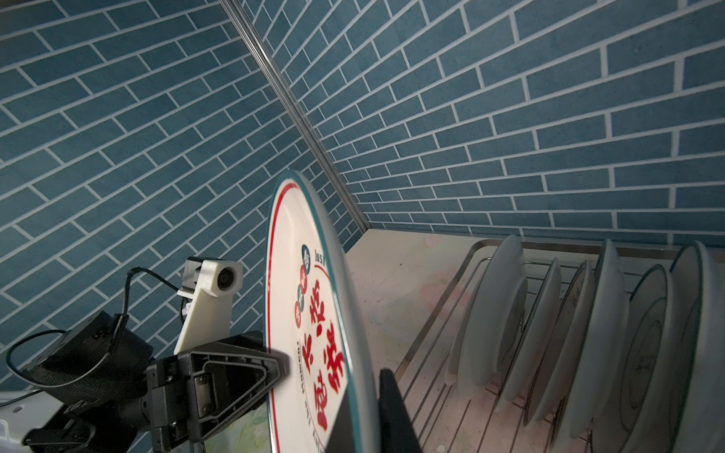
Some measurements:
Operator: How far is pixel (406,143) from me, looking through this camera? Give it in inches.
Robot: Roughly 24.7 in from the viewpoint.
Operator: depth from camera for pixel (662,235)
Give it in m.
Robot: Somewhere near 0.410 m.
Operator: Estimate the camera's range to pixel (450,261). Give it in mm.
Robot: The camera is 615 mm from pixel (450,261).
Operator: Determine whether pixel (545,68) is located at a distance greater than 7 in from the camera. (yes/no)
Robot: yes
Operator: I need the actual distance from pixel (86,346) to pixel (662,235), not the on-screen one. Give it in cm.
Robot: Just about 73.2 cm.
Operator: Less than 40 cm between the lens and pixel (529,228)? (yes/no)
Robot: no
